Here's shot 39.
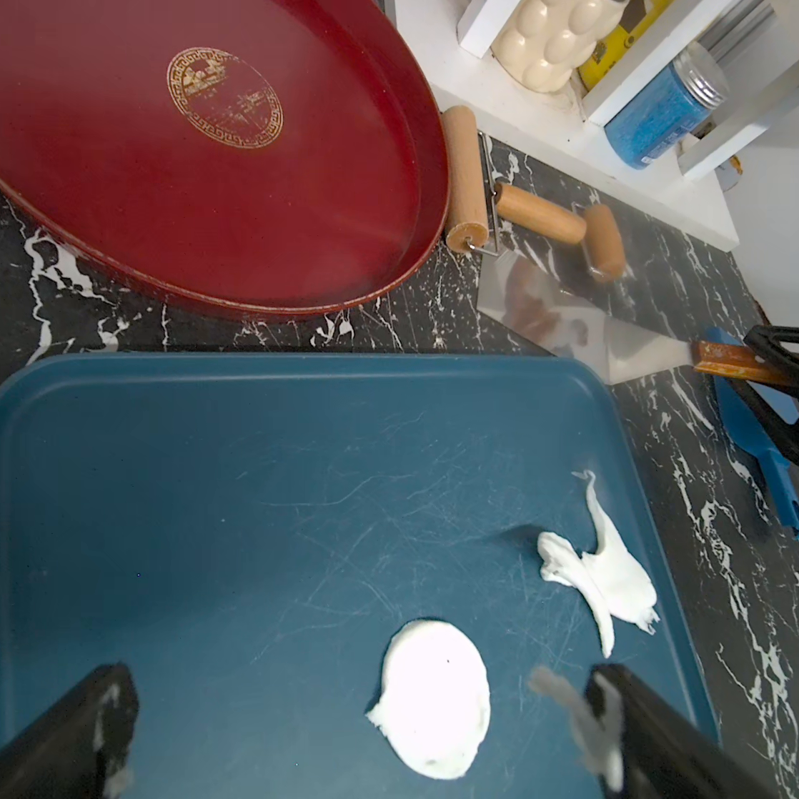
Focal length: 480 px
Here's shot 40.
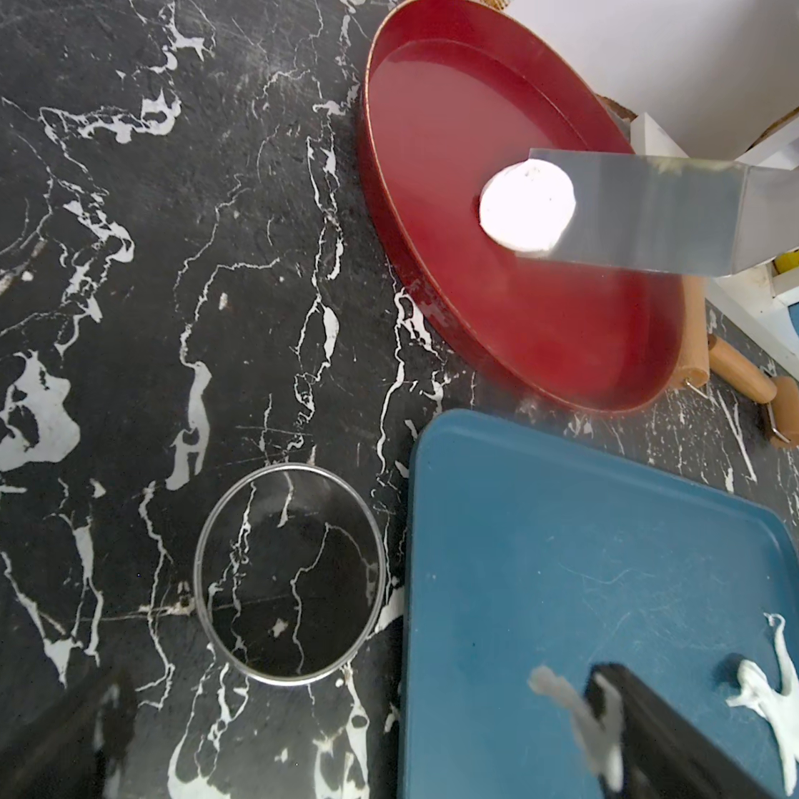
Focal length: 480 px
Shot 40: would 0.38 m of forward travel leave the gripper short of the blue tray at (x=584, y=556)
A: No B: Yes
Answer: A
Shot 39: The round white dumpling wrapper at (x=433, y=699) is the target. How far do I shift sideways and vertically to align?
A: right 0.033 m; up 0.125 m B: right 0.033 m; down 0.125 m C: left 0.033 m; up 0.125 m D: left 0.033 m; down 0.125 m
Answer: B
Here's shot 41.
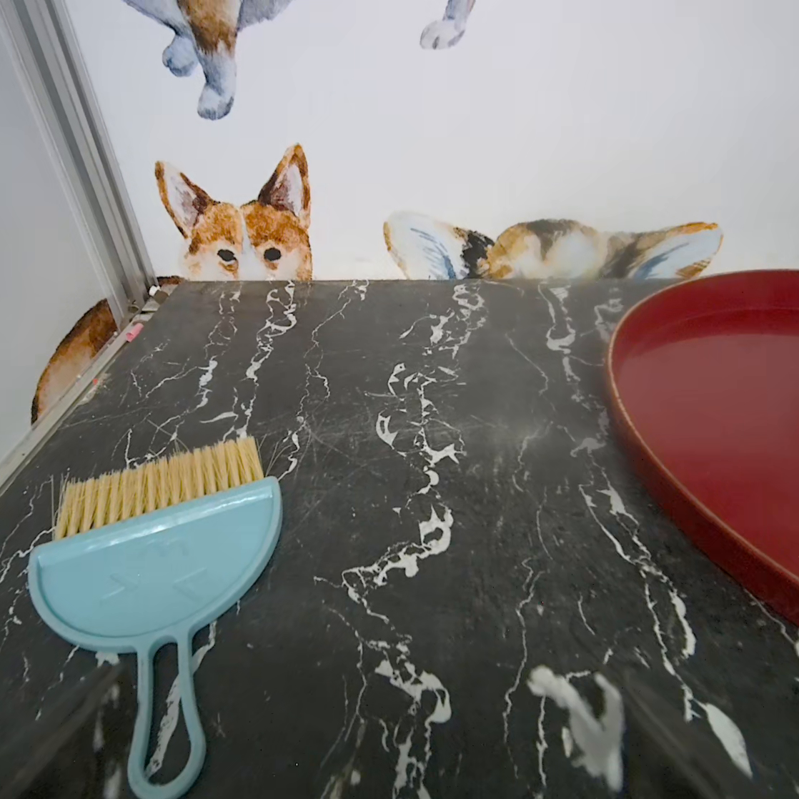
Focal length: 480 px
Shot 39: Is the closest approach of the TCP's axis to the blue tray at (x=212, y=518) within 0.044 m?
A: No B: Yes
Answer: A
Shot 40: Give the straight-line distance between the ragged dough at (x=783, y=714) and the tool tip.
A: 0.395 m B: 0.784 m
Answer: A
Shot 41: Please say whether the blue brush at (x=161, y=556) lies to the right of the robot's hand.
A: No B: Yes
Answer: A
